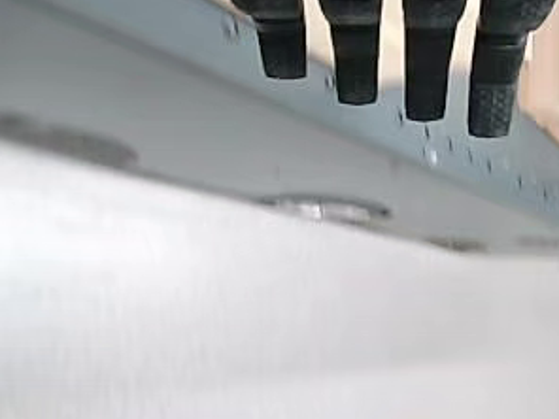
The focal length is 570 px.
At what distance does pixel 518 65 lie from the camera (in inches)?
5.38

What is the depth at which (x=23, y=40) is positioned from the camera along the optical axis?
0.285 metres

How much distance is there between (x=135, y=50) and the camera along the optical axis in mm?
288

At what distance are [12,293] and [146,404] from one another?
0.712 feet

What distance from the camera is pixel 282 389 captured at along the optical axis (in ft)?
3.029

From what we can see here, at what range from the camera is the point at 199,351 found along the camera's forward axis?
0.821m

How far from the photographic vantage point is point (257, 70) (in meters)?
0.317

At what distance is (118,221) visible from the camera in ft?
2.430

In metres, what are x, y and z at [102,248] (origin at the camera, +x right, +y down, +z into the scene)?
(-0.201, 0.042, 0.727)

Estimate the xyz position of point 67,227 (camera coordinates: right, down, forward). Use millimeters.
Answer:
(-231, 17, 699)

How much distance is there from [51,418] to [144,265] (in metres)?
0.185

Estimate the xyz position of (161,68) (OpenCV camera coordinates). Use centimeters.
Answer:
(-5.9, -7.3, 30.5)

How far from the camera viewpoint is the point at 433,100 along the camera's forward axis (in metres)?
0.151

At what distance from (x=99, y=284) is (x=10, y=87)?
0.415 m

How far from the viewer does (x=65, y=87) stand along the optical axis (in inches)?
13.10
